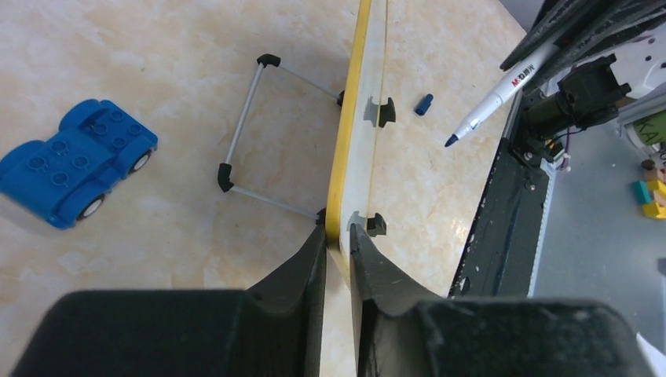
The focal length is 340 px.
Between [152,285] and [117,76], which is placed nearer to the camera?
[152,285]

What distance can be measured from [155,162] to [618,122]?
0.992 metres

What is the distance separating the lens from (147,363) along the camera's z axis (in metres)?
0.030

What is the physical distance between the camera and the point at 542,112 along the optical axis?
0.557 m

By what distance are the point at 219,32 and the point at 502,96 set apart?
302 millimetres

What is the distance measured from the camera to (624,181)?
728 mm

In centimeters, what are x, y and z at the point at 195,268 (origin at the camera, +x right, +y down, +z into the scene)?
(-11.8, 6.6, 27.9)

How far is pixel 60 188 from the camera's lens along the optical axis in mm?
220

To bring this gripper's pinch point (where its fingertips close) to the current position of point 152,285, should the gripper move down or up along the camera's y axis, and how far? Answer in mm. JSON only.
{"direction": "down", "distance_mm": 56}

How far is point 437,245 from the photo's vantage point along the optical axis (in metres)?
0.417

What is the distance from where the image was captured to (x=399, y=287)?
8.3cm

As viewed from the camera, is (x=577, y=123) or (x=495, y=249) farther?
(x=577, y=123)

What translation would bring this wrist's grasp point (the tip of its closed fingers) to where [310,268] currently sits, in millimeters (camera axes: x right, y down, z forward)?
(-8, 3, -54)

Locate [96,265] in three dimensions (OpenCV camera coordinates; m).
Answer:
(-0.178, 0.056, 0.247)

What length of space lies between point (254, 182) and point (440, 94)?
0.327 m

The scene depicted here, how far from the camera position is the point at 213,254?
0.946 ft

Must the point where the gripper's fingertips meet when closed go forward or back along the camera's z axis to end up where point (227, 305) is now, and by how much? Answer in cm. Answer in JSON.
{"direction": "back", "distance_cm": 11.6}

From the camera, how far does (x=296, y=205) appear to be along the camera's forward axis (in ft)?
1.110

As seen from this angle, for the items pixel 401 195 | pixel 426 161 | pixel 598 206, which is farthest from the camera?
pixel 598 206

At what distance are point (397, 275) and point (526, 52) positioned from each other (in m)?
0.143

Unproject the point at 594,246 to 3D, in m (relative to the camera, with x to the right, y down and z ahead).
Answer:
(0.447, 0.101, 0.587)

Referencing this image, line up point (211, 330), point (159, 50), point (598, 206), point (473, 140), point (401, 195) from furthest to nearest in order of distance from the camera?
point (598, 206)
point (473, 140)
point (401, 195)
point (159, 50)
point (211, 330)

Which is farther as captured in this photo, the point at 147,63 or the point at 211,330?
the point at 147,63

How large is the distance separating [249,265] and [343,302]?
0.331ft

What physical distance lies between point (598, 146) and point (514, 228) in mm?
398

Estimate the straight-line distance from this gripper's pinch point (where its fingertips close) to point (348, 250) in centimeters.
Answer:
1.1

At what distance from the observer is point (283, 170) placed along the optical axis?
34.3cm
